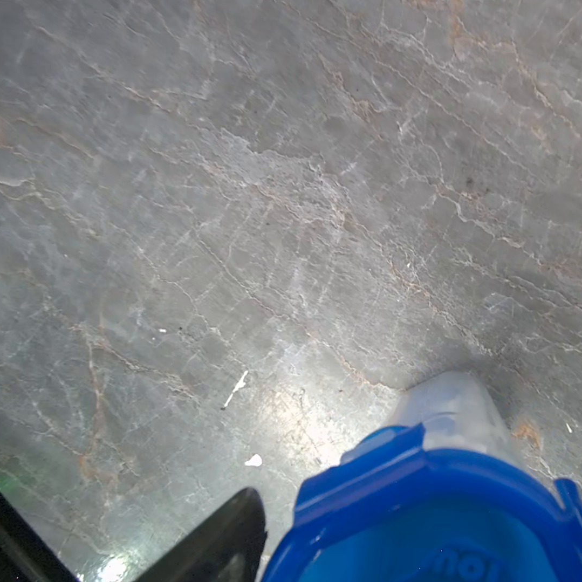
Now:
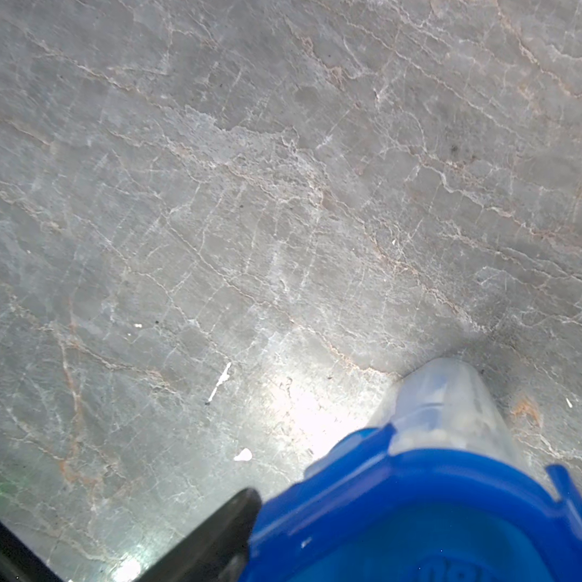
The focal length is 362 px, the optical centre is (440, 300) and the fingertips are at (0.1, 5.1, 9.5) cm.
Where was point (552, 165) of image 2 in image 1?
[561, 201]
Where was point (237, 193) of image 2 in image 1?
[264, 211]
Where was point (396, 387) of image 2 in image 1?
[407, 397]
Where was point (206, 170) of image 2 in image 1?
[237, 189]
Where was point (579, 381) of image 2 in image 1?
[579, 407]
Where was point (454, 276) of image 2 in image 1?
[464, 300]
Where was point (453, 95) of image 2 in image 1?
[470, 132]
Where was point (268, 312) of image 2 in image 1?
[286, 324]
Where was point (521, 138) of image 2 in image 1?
[533, 175]
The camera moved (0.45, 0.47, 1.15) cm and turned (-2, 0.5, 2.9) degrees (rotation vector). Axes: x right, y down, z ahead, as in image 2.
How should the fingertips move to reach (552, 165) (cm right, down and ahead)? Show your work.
Same point in image 1: (561, 201)
Lens distortion: small, but non-square pixels can throw off triangulation
Depth: about 20.9 cm
Right of the camera: about 6.5 cm
Down from the camera: about -7.3 cm
Offset = (right, down, depth) - fingertips = (6.5, -7.3, 20.9) - (0.1, 5.1, 9.5) = (6.4, -12.4, 11.4) cm
Would the fingertips close on that exact spot? no
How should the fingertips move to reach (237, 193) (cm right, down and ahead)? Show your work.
Same point in image 1: (264, 211)
Lens distortion: small
Corrected for the turn = (264, 211) rotated by (2, -0.5, -2.9) degrees = (254, 206)
Disparity in x = 254 - 237 = 17 px
Pixels from centre = 254 - 440 = -186 px
Depth = (focal length * move right - pixels from centre * move ahead) / disparity = (362 * 0.45 - (-186) * 1.15) / 17 = (162.9 - (-213.9)) / 17 = 376.8 / 17 = 22.2 cm
Right of the camera: about -12.5 cm
Down from the camera: about -6.1 cm
Offset = (right, down, depth) - fingertips = (-12.5, -6.1, 22.2) - (0.1, 5.1, 9.5) = (-12.6, -11.2, 12.7) cm
Would the fingertips close on that exact spot? no
